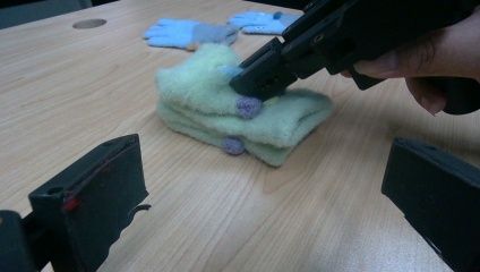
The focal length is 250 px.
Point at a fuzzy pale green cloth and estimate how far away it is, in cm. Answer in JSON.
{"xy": [200, 111], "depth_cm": 16.7}
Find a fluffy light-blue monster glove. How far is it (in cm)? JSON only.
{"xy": [182, 34], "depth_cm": 32.2}
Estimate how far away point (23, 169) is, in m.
0.163
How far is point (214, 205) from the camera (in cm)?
14.2
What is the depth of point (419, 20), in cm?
10.0
